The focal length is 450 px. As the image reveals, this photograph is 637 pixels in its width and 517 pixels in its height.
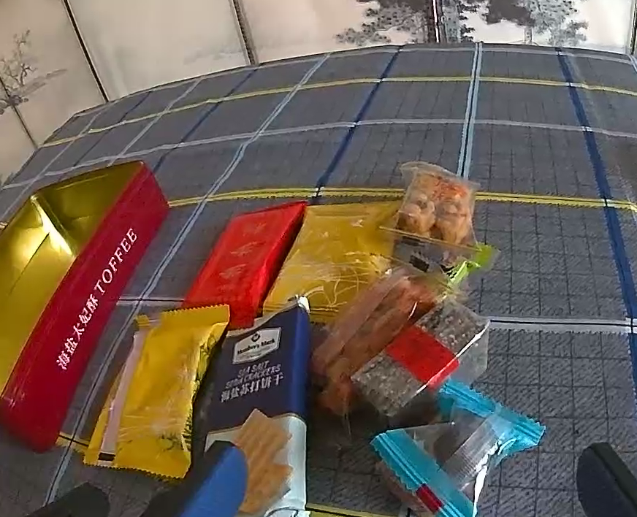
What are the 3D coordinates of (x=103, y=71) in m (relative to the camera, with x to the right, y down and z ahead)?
(-0.683, -0.584, 1.191)

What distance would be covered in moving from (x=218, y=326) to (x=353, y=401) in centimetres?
9.7

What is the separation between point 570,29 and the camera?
84.7 cm

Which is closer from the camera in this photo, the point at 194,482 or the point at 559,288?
the point at 194,482

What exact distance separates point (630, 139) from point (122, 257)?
1.403 feet

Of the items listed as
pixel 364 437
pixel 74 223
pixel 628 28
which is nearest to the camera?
pixel 364 437

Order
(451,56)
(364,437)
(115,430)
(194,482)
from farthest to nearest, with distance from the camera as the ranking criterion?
(451,56)
(115,430)
(364,437)
(194,482)

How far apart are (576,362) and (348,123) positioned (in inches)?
12.04

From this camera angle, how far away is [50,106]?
1.325 metres

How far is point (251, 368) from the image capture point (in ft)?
0.693

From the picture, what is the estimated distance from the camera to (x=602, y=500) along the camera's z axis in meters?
0.071

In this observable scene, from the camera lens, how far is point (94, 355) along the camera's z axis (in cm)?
28.2

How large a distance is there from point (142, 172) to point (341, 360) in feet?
0.802

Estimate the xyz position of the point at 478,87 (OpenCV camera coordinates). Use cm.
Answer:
(15.8, -18.3, 42.5)

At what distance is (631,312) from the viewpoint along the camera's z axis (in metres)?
0.197

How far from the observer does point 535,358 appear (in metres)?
0.198

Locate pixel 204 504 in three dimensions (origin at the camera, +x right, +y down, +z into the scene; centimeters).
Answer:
(-2.6, 5.0, 8.2)

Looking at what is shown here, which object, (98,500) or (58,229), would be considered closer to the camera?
(98,500)

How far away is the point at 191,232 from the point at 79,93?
1.269m

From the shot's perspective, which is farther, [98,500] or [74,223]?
[74,223]

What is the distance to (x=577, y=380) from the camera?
0.596ft

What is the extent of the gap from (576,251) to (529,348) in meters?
0.080

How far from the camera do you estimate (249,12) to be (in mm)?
1041
